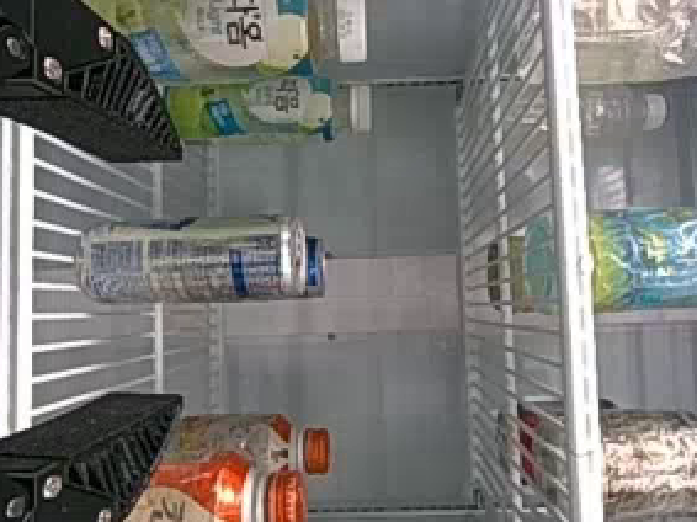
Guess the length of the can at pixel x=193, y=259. 13.6 cm
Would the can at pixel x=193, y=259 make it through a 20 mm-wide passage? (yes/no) no
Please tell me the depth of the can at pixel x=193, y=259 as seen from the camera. 32.0 cm
